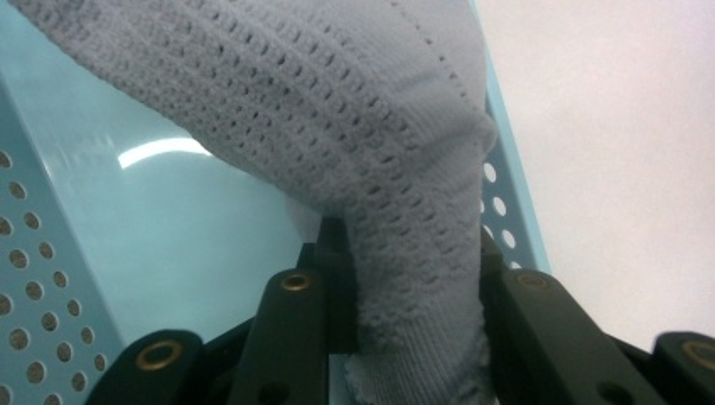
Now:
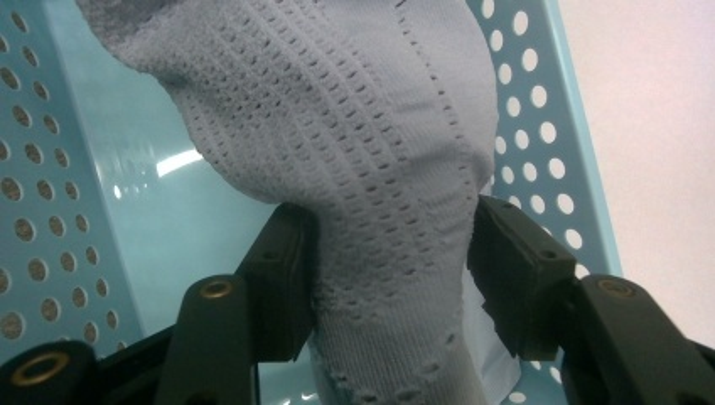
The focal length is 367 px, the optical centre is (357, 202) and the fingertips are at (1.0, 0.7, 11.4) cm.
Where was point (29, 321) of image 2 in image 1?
out of view
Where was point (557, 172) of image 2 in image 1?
[490, 176]
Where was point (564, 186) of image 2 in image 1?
[497, 190]
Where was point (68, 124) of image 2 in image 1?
[6, 123]
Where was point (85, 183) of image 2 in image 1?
[34, 180]
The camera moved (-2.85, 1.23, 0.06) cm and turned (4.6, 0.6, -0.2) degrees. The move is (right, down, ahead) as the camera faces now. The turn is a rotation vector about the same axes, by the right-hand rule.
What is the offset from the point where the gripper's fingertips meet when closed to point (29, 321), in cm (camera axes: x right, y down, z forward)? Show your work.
Match in image 1: out of view, so can't triangulate
Depth by eye ~ 12.0 cm
Right of the camera = (x - centre x) * depth / focal length = (29 - 357) * 12.0 / 367 = -10.7 cm
Down from the camera = (y - centre y) * depth / focal length = (321 - 202) * 12.0 / 367 = 3.9 cm
Offset = (right, down, depth) - fingertips = (-10.7, 3.9, 12.0) - (1.0, 0.7, 11.4) = (-11.7, 3.2, 0.6) cm
Between the fingers? no
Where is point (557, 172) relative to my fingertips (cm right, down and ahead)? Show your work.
Match in image 1: (490, 176)
Lens distortion: small
Corrected for the turn = (490, 176) rotated by (-4.6, -0.6, 0.2) degrees = (485, 206)
Parallax in x = 485 - 557 = -72 px
Pixels from centre = 485 - 357 = 128 px
Depth = (focal length * move right - pixels from centre * move ahead) / parallax = (367 * (-2.85) - 128 * 0.06) / (-72) = (-1045.95 - 7.68) / (-72) = -1053.63 / (-72) = 14.6 cm
Right of the camera = (x - centre x) * depth / focal length = (557 - 357) * 14.6 / 367 = 8.0 cm
Down from the camera = (y - centre y) * depth / focal length = (172 - 202) * 14.6 / 367 = -1.2 cm
Offset = (right, down, depth) - fingertips = (8.0, -1.2, 14.6) - (1.0, 0.7, 11.4) = (7.0, -1.9, 3.2) cm
Between the fingers? no
